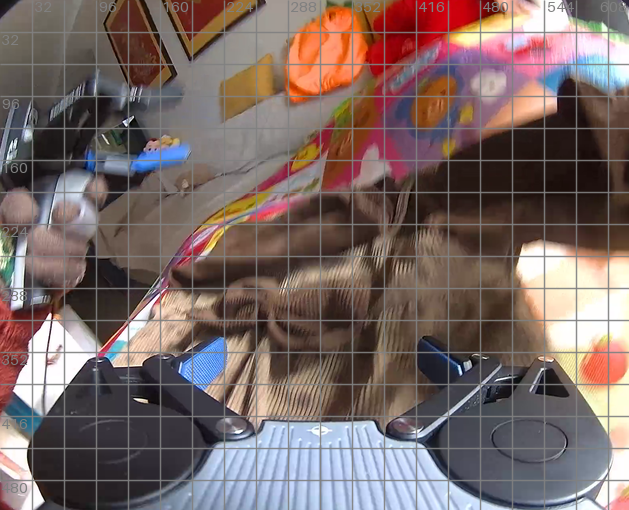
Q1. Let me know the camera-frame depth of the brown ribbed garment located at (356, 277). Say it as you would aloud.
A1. Two hundred nine millimetres

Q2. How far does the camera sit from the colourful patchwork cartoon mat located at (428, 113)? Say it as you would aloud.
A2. Three hundred twenty-three millimetres

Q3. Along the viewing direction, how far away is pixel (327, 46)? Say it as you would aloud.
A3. Nine hundred twenty-eight millimetres

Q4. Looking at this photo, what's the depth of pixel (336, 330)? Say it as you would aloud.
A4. One hundred eighty-one millimetres

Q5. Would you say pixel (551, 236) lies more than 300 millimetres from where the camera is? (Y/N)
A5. N

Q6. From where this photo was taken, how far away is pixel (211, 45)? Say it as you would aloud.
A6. One thousand three hundred thirty-three millimetres

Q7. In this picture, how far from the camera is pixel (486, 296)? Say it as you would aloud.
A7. One hundred fifty-three millimetres

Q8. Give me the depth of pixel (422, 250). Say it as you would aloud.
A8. One hundred eighty-eight millimetres

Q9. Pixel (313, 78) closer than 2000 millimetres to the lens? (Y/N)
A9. Y

